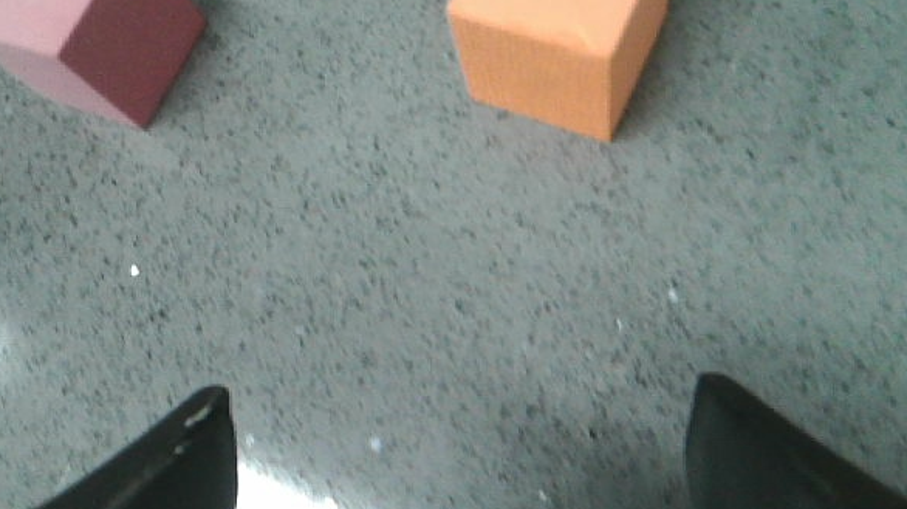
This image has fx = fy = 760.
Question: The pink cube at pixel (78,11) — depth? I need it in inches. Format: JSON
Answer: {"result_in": 11.2}

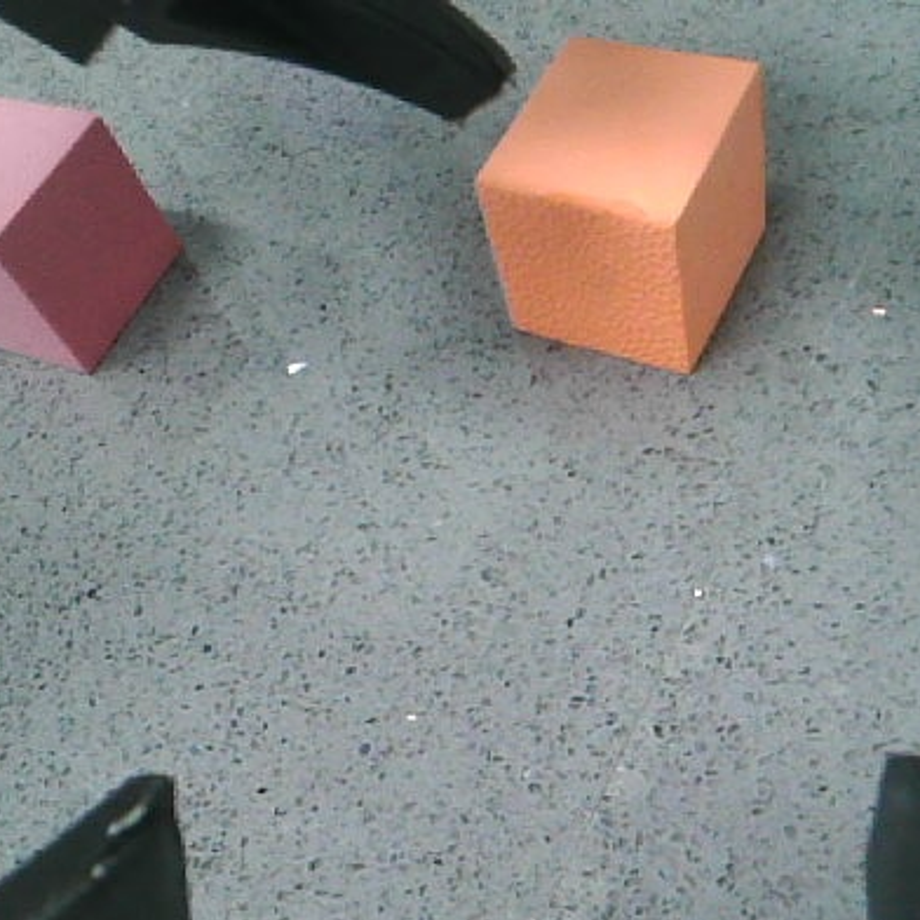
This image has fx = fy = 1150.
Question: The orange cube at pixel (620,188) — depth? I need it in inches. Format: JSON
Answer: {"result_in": 11.9}

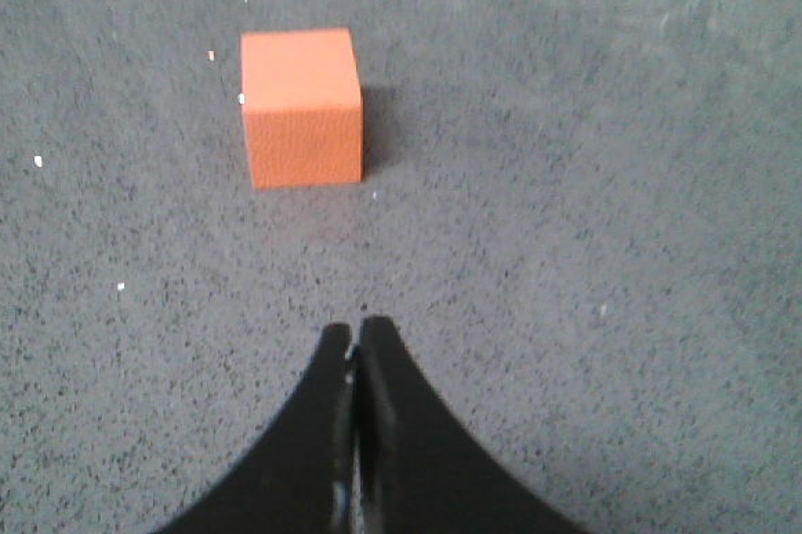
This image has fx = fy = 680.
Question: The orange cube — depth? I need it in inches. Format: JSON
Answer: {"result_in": 13.1}

